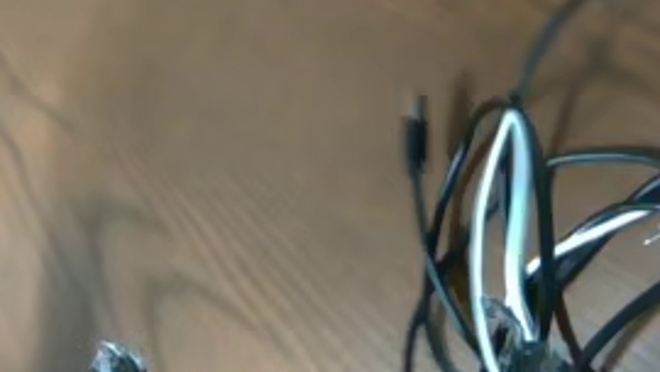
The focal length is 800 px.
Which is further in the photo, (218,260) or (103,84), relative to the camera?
(103,84)

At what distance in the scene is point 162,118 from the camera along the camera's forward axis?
500mm

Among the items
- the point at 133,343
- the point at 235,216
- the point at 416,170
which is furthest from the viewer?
the point at 133,343

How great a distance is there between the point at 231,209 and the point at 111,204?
121 mm

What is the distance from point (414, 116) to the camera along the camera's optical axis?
36.2cm

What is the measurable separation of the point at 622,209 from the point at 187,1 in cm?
32.6

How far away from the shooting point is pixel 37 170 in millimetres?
597

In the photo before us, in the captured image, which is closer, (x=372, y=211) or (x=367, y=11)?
(x=372, y=211)

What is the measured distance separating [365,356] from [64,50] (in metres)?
0.385

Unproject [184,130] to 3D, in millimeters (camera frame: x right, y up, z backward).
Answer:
(-89, 34, -481)

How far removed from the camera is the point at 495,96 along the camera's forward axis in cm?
33.7

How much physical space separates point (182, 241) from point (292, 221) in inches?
3.48

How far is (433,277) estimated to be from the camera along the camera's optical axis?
333 mm

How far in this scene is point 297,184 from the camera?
15.99 inches

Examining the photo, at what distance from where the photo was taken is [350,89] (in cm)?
39.5

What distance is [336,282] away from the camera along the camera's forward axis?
1.229 ft

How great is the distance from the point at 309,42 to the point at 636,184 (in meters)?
0.196

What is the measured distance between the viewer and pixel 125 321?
0.479 meters

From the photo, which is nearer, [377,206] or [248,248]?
[377,206]

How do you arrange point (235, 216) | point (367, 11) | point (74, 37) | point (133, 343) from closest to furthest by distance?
1. point (367, 11)
2. point (235, 216)
3. point (133, 343)
4. point (74, 37)

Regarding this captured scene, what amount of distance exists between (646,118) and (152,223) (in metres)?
0.296

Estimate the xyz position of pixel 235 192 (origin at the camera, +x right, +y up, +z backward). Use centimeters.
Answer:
(-5.2, -0.3, -43.7)

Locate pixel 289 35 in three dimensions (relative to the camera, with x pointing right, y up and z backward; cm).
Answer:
(-2.3, 8.3, -43.5)
